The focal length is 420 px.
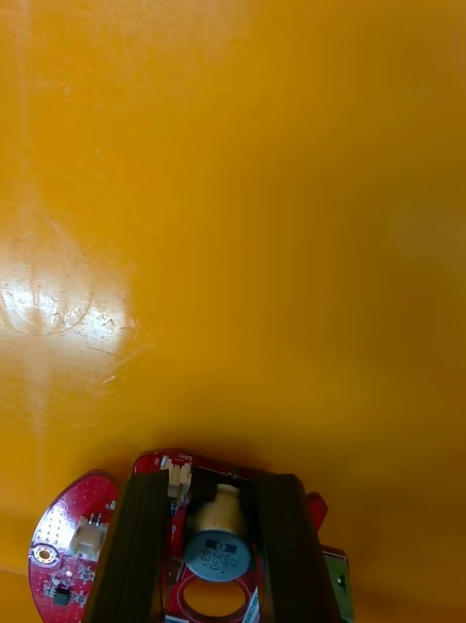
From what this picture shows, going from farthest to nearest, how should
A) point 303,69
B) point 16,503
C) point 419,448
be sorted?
point 16,503, point 419,448, point 303,69

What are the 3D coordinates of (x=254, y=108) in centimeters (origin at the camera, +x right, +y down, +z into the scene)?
(0.4, -3.4, 6.8)

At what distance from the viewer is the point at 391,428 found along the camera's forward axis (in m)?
0.104

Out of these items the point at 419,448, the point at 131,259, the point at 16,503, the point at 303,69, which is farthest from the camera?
the point at 16,503

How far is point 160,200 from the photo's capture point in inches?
3.05

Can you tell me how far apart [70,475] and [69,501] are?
0.014 metres

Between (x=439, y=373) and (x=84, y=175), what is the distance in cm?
8.6

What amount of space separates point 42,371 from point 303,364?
63 mm

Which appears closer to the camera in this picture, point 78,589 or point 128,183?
point 128,183

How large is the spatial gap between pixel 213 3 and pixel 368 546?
0.474ft

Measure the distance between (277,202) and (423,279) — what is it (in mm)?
33

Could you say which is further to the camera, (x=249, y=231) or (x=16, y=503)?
(x=16, y=503)

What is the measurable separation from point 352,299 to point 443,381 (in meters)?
0.031

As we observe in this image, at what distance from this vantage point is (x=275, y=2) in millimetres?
61

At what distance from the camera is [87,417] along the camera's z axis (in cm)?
10.9

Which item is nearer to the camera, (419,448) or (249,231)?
(249,231)

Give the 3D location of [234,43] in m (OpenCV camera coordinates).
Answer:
(0.000, -0.043, 0.064)

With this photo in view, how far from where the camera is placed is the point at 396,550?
0.130 m

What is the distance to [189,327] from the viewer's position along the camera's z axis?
0.302 feet

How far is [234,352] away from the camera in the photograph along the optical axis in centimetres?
9.5

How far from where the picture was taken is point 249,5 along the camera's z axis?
0.202ft

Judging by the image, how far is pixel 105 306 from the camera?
0.299 ft

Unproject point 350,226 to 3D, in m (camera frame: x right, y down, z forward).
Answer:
(0.022, -0.016, 0.078)
